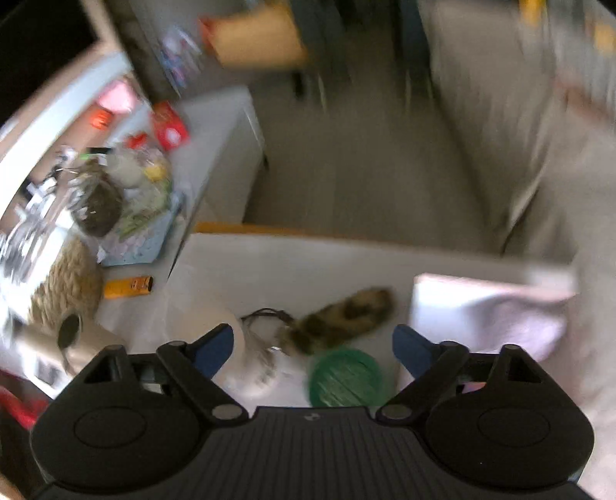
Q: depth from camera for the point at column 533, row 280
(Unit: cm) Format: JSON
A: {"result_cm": 28.2}
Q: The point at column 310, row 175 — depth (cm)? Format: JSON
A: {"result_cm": 120.4}
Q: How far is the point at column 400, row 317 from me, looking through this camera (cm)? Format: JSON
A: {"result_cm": 31.0}
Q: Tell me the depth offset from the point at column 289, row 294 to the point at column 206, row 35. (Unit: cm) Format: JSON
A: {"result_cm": 218.2}
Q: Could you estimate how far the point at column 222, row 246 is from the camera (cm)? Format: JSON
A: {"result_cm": 40.9}
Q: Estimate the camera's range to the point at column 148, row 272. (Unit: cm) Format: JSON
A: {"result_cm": 55.6}
